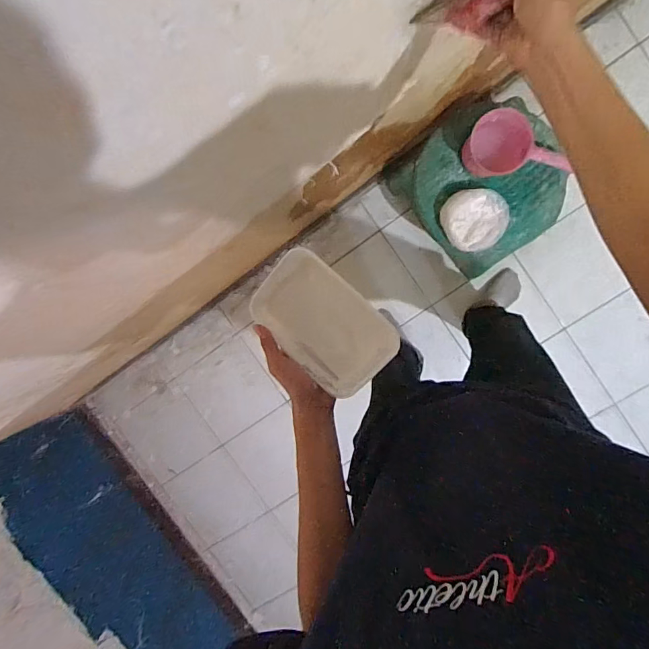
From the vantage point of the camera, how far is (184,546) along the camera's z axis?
1.635m

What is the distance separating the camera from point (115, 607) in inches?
51.85

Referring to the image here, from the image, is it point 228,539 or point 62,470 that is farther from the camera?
point 228,539

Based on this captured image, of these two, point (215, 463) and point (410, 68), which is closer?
point (410, 68)

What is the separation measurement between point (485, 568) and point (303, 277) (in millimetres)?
349

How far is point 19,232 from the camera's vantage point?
0.397 m

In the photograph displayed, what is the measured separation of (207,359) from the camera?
1.588m

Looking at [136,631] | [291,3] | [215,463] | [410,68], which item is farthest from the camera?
[215,463]

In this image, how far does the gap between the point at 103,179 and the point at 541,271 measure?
4.341ft

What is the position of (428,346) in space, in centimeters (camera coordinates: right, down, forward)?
(35.2, 7.4, 146.1)

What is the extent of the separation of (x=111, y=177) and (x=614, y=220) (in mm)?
464

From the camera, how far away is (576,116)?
393mm

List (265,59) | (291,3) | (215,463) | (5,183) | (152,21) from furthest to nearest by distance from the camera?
(215,463)
(265,59)
(291,3)
(5,183)
(152,21)

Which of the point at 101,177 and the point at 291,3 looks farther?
the point at 101,177

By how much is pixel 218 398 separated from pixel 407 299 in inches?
30.74

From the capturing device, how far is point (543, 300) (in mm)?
1405

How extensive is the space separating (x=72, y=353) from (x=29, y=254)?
60.7 cm

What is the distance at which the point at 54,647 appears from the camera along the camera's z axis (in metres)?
1.094

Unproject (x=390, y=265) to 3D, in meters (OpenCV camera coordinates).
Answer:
(0.217, -0.197, 1.439)

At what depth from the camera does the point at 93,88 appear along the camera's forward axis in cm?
30.7

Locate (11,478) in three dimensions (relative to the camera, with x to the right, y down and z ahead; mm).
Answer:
(-915, 448, 1266)

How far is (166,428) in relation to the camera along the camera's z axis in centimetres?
165.1

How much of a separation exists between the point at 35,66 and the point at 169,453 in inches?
62.88
